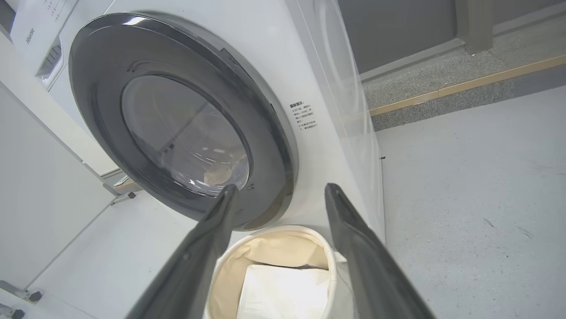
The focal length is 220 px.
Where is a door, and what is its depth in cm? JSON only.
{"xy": [97, 110], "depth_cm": 41.2}
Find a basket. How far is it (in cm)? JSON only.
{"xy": [230, 270], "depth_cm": 54.8}
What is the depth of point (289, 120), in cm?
35.2
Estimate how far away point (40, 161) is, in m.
1.561
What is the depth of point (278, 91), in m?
0.327
